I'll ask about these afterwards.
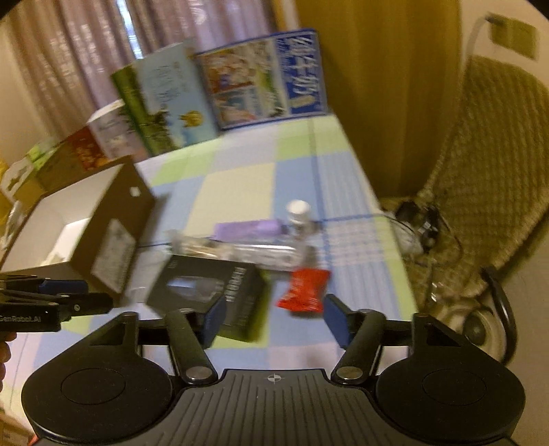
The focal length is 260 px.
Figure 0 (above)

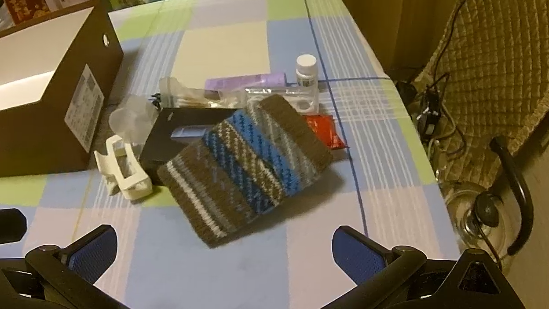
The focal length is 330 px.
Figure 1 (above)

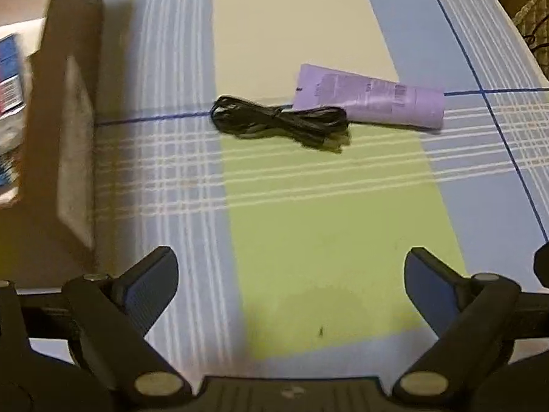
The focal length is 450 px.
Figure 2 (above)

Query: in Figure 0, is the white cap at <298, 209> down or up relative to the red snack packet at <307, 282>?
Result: up
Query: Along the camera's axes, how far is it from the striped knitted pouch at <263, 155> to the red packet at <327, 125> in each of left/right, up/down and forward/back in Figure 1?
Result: 7.4 cm to the right; 3.0 cm up; 5.3 cm forward
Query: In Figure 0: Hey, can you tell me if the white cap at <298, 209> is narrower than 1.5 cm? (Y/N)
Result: N
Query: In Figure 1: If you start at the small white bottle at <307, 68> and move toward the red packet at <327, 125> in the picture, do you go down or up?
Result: down
